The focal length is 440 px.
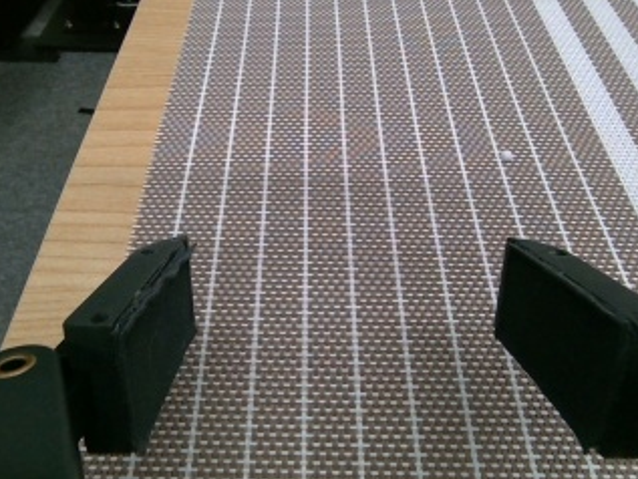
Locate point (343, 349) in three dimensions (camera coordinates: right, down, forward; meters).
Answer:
(0.006, 0.028, 0.110)

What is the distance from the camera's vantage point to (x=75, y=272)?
0.120m

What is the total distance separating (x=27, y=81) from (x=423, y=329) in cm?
134.0

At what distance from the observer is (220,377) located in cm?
10.6

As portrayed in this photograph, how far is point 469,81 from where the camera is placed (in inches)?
6.52

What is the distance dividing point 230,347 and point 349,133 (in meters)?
0.082

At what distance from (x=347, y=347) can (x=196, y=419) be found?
4.0 centimetres

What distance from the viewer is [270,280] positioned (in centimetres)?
12.0

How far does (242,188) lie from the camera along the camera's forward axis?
0.136 meters

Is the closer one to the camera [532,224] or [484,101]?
[532,224]

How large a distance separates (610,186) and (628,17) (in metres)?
0.103

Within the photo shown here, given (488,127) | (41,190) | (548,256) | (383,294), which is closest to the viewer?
(548,256)

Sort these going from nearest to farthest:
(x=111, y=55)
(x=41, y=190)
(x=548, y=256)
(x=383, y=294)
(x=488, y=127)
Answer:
(x=548, y=256) < (x=383, y=294) < (x=488, y=127) < (x=41, y=190) < (x=111, y=55)

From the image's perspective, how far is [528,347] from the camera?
8.6cm

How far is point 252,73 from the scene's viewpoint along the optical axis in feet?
0.543

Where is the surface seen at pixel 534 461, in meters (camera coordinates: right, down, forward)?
(0.048, 0.049, 0.098)

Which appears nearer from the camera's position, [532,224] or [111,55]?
[532,224]

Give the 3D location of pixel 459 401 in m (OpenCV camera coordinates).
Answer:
(0.033, 0.038, 0.104)

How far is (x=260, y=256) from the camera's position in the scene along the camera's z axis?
0.406ft

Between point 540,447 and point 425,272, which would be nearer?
point 540,447

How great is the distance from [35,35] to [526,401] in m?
1.527

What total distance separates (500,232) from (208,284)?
8.5 centimetres

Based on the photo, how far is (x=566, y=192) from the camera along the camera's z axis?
0.455 ft
